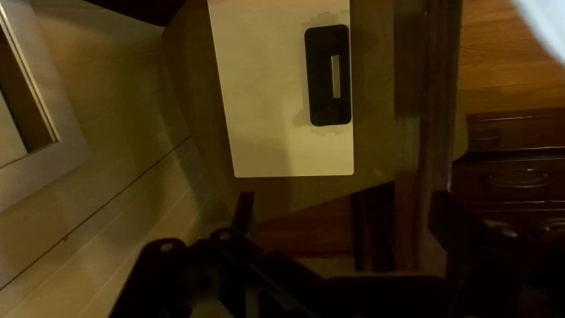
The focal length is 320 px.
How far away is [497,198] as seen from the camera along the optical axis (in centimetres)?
48.6

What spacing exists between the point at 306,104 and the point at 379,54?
0.399 feet

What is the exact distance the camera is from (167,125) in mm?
736

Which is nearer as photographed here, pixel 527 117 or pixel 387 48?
pixel 387 48

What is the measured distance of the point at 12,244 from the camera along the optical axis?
39.2 cm

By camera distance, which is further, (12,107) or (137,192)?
(137,192)

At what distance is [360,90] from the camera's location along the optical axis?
46.8 centimetres

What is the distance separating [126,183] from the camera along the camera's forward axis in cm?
58.9

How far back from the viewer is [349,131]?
1.597 ft

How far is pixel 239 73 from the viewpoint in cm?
48.5

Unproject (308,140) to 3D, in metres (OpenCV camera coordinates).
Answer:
(0.037, -0.032, 0.504)

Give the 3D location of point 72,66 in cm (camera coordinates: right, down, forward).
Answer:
(-31.3, -13.9, 47.7)

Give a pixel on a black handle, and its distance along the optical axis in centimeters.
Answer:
[320, 79], 45.4 centimeters

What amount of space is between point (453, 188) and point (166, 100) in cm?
61.1

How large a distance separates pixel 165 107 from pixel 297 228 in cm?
61.5

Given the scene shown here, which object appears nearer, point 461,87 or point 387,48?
point 387,48

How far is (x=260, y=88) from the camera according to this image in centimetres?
48.7

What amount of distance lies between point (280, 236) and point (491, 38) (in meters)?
0.857

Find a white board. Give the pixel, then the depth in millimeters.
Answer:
(269, 96), 489 millimeters
